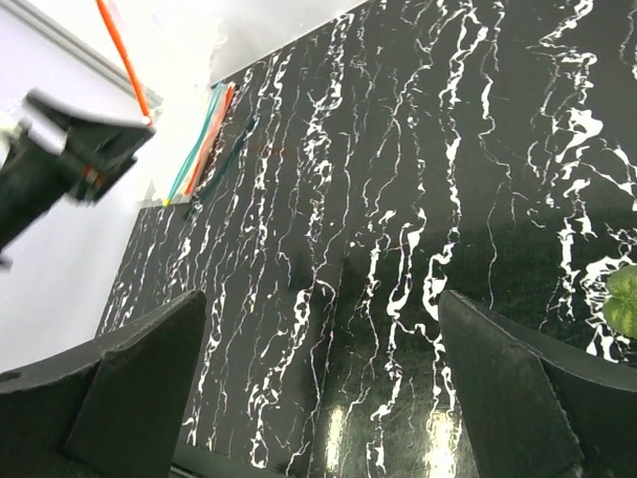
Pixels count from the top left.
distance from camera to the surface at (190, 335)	13.1 cm
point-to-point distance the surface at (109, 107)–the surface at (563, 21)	89.2 cm
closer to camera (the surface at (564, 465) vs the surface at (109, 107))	the surface at (564, 465)
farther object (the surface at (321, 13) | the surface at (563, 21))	the surface at (321, 13)
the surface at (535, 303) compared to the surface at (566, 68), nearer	the surface at (535, 303)
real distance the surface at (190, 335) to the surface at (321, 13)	73.5 cm
